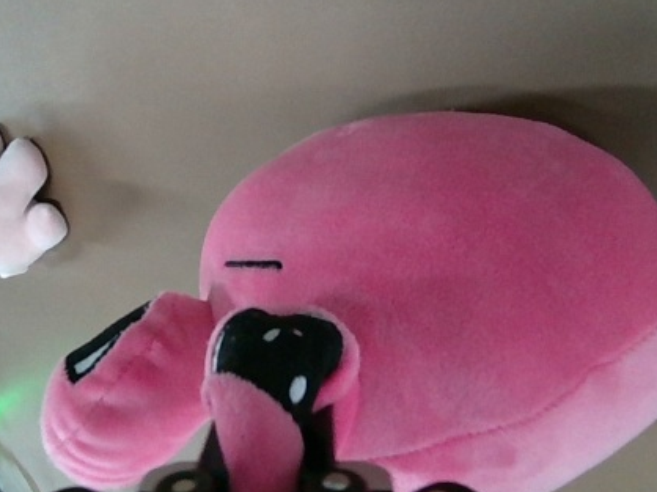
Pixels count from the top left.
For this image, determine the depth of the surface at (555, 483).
187mm.
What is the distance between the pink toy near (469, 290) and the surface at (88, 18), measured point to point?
319mm.
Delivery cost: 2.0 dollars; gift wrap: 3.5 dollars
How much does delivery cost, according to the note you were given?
Delivery costs 2.0 dollars.
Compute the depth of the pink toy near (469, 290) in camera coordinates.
181mm.
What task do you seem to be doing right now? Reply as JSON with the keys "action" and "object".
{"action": "grasping", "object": "pink plush toy"}
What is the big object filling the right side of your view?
A pink plush toy
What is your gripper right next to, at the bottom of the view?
My gripper is right next to the stalk-like eyes of the pink plush toy.
